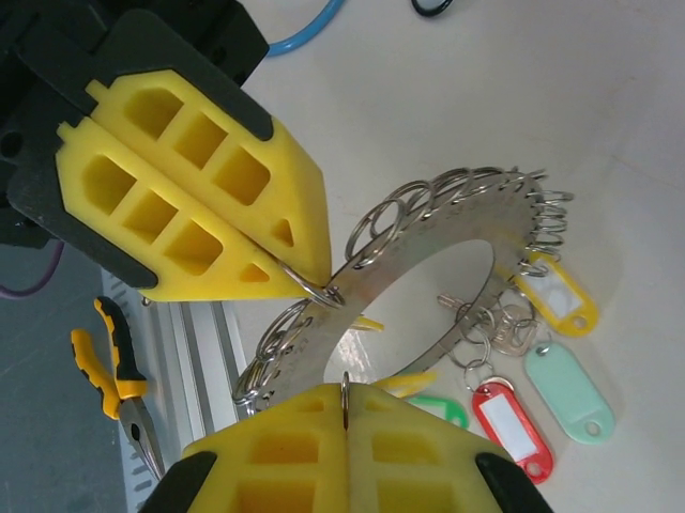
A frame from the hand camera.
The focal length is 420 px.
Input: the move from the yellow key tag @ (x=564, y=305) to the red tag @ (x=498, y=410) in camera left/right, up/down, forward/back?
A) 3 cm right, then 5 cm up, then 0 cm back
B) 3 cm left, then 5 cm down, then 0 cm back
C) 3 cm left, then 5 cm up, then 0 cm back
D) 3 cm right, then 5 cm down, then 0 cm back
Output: B) 3 cm left, then 5 cm down, then 0 cm back
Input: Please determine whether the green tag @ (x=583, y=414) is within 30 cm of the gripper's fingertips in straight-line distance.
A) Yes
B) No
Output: A) Yes
